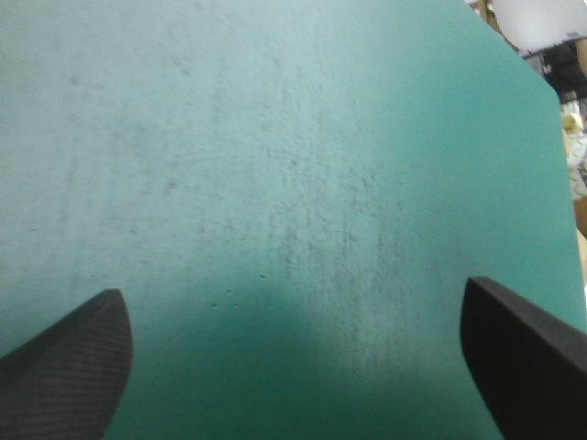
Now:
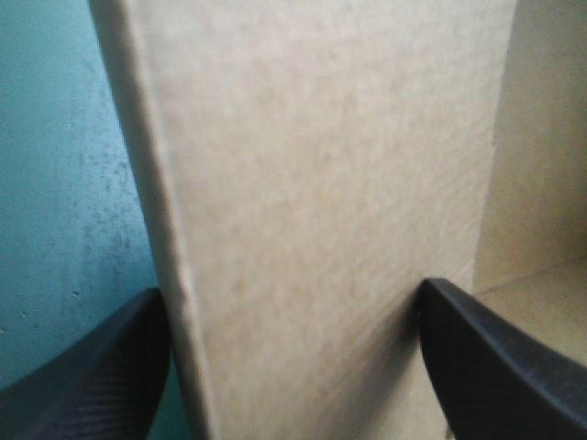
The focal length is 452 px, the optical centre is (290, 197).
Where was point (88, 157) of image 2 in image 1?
[271, 154]
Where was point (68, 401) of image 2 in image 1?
on the gripper
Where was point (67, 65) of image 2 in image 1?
[256, 60]
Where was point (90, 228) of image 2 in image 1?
[274, 222]
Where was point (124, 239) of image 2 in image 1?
[295, 236]
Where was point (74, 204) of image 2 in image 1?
[264, 198]
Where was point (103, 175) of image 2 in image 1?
[281, 173]
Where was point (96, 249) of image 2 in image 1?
[279, 242]
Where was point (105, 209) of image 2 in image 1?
[283, 206]
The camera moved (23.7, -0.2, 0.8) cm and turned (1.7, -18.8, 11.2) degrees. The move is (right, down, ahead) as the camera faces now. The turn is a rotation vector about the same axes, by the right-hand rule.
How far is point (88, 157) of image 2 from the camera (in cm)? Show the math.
Same point in image 1: (271, 154)
Lens distortion: small
With the camera's turn undone = (271, 154) rotated by (-1.7, 18.8, -11.2) degrees = (415, 156)
Shift in x = 415 - 88 = 327 px
Pixels from centre = 415 - 290 = 125 px
Depth = (focal length * move right - pixels from centre * move ahead) / shift = (452 * 23.7 - 125 * 0.8) / 327 = (10712.4 - 100) / 327 = 10612.4 / 327 = 32.5 cm
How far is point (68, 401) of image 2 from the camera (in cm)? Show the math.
Same point in image 1: it moves with the camera, so can't triangulate
Depth ≈ 7.0 cm
